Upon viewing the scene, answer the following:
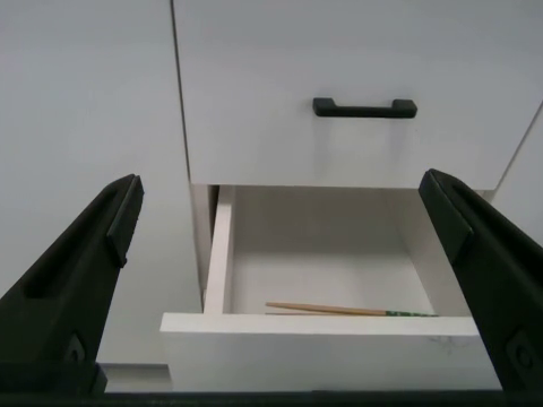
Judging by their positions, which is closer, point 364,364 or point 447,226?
point 447,226

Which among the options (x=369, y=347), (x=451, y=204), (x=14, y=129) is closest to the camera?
(x=451, y=204)

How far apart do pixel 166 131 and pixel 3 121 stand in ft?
0.549

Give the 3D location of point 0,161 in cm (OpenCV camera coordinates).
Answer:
(-30.1, -4.7, 40.0)

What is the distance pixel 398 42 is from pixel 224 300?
0.296 meters

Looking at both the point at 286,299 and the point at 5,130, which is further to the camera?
the point at 286,299

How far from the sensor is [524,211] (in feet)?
1.610

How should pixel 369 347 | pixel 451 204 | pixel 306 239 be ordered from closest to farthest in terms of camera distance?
pixel 451 204, pixel 369 347, pixel 306 239

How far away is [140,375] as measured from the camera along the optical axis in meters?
0.681

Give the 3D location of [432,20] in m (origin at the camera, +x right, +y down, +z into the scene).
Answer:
(0.143, -0.163, 0.339)

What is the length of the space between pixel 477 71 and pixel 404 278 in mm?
308

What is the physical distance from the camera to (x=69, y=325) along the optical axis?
77mm

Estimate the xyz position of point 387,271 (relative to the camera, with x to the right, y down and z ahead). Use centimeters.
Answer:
(17.5, 10.4, 57.0)

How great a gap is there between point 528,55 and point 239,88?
10.94 inches

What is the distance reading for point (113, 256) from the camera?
0.104 meters

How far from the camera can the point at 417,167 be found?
1.426 ft

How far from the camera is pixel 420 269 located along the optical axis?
1.856 feet

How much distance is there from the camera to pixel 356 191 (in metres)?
0.703

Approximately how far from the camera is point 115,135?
0.386 m

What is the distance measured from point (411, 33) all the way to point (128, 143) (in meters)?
0.298

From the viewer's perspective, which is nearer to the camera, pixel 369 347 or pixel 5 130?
pixel 369 347

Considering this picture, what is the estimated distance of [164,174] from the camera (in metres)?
0.418

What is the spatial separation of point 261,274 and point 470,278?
0.454 meters
